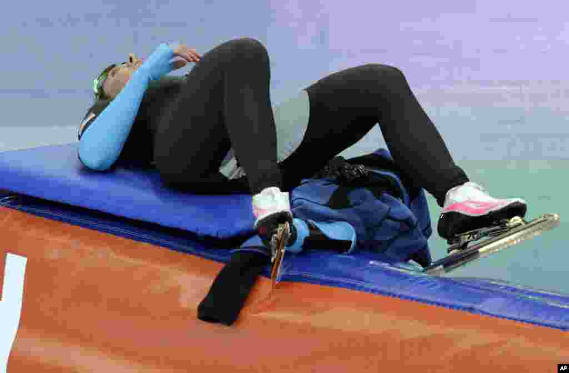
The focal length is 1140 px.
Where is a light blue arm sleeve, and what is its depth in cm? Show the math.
Pixel: (120, 114)
Endpoints: (86, 165), (167, 45)
Size in pixels = sqrt((167 - 86)**2 + (165 - 45)**2) = 145 px
Real size ~ 40.6 cm
Distance = focal length * real size / size in pixels = 1140 * 40.6 / 145 = 319.2 cm
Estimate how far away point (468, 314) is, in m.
2.580
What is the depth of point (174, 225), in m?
2.930
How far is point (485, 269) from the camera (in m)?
3.923
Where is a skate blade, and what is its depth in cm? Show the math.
Pixel: (494, 244)
Endpoints: (423, 272), (559, 217)
Size in pixels = sqrt((559 - 423)**2 + (272 - 217)**2) = 147 px
Real size ~ 34.1 cm
Distance = focal length * real size / size in pixels = 1140 * 34.1 / 147 = 264.4 cm
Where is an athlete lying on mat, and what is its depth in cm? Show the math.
Pixel: (269, 137)
Endpoints: (95, 103), (525, 205)
Size in pixels = sqrt((525 - 95)**2 + (205 - 103)**2) = 442 px
Real size ~ 119.8 cm
Distance = focal length * real size / size in pixels = 1140 * 119.8 / 442 = 309.0 cm
